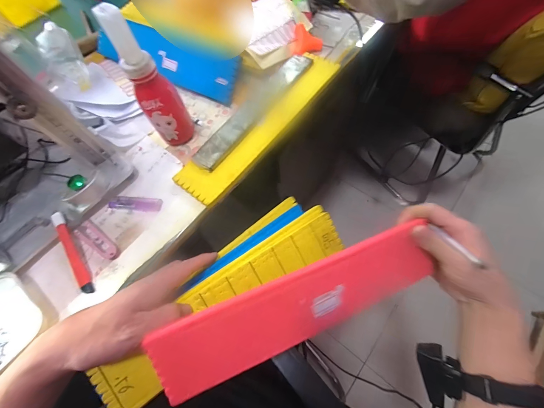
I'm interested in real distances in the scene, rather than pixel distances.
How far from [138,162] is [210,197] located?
0.156m

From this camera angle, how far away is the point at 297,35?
0.452 meters

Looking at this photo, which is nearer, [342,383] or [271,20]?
[271,20]

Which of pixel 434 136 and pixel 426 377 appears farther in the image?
pixel 434 136

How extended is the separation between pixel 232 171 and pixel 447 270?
305 millimetres

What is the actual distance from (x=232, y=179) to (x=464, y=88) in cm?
63.3

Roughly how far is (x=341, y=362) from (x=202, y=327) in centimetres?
79.4

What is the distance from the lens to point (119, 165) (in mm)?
378

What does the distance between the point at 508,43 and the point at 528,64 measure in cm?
5.6

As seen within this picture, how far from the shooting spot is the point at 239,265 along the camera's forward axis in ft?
1.074

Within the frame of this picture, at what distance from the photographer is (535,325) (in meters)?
0.738

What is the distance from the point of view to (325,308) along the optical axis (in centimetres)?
28.0

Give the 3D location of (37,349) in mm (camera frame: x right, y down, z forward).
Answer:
(-212, 132, 223)

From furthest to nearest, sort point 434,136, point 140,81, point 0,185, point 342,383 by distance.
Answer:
1. point 342,383
2. point 434,136
3. point 0,185
4. point 140,81

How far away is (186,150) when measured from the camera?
40.6 centimetres

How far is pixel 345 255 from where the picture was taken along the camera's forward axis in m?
0.276

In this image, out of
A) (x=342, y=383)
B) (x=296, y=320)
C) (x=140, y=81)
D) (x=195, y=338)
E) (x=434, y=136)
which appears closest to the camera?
(x=195, y=338)

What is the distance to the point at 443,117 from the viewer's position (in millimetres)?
667

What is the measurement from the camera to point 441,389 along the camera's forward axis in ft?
1.022

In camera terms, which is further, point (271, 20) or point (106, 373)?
point (271, 20)

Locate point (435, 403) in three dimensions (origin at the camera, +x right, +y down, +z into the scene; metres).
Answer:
(0.214, 0.260, 0.322)

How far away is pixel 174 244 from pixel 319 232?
0.690 ft

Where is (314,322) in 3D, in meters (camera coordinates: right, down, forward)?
(0.048, 0.134, 0.278)
